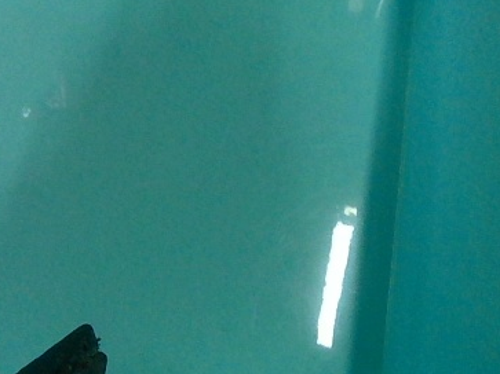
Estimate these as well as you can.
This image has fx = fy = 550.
What lateral correction lines the TCP up with the turquoise bin at <236, 125>?
a) left by 0.03 meters
b) right by 0.03 meters

a)

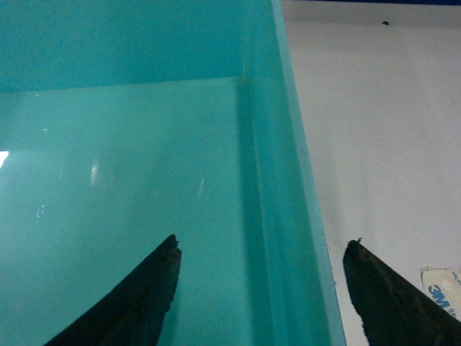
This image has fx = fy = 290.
What lateral correction lines the TCP up with the turquoise bin at <151, 125>?
a) right by 0.07 meters
b) left by 0.07 meters

b)

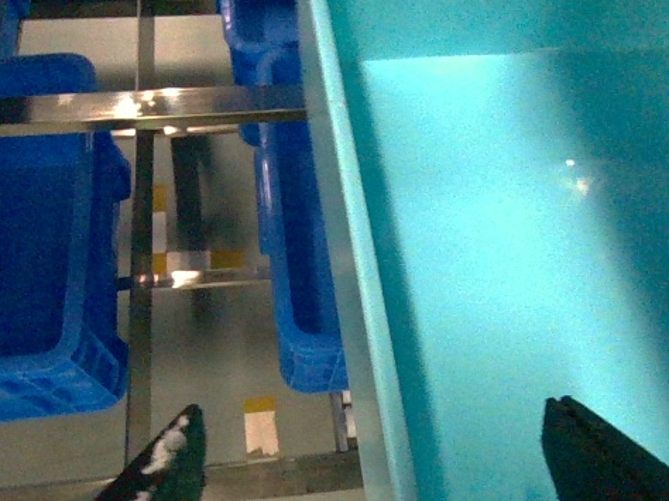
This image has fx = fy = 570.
What lateral correction lines the TCP up with the turquoise bin at <539, 116>?
a) right by 0.08 meters
b) left by 0.08 meters

a)

